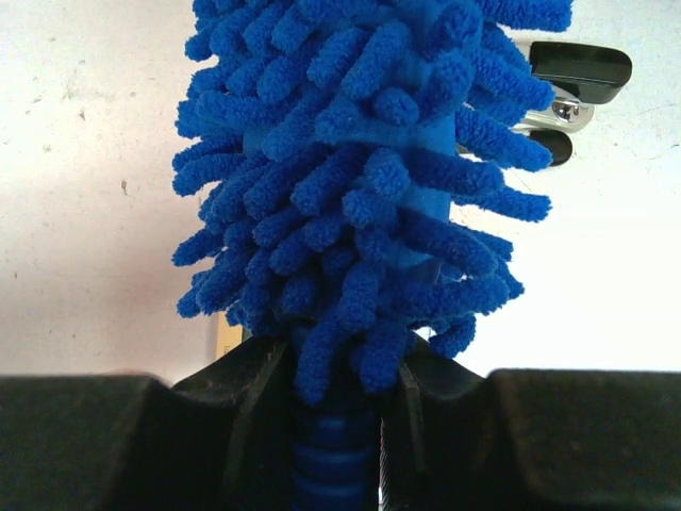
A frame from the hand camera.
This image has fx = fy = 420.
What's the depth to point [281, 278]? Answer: ~9.9 centimeters
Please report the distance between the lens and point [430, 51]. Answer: ~8.6 centimeters
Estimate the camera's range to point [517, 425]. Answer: ~3.3 centimeters
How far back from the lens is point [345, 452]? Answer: ~9.7 centimeters
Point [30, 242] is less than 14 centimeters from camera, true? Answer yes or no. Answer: No
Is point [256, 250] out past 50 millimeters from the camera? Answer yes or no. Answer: Yes
